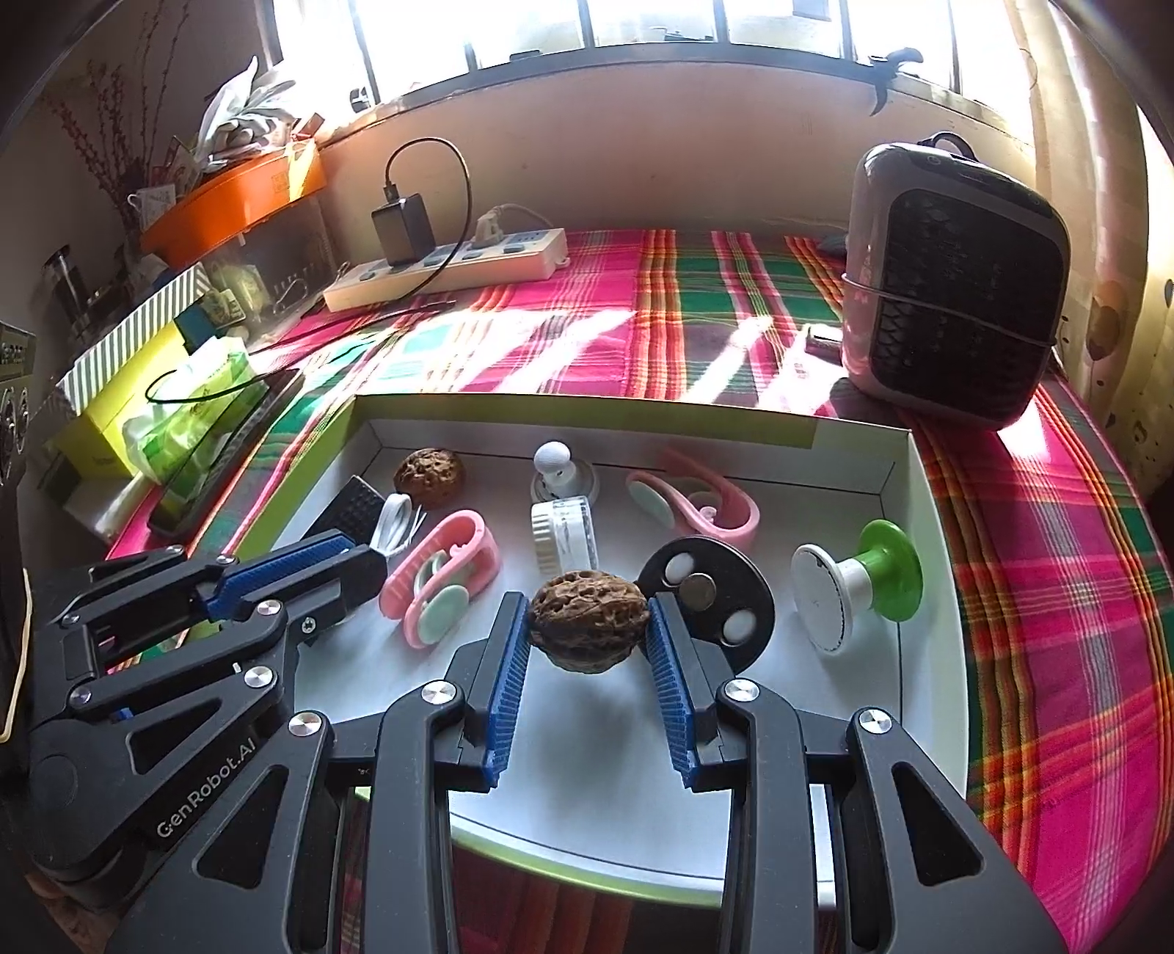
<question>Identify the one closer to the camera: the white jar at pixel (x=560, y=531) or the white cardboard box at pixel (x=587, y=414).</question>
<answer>the white jar</answer>
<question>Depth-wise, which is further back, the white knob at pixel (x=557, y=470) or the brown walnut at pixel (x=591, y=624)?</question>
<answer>the white knob</answer>
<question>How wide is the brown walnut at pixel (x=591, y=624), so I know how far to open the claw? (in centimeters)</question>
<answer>about 3.0 centimeters</answer>
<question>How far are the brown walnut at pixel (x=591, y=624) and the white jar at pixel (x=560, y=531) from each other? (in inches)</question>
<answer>about 1.5 inches</answer>
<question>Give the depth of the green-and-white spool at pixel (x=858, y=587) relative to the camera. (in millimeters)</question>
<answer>about 107 millimeters</answer>
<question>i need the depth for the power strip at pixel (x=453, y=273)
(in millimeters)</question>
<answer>about 353 millimeters</answer>
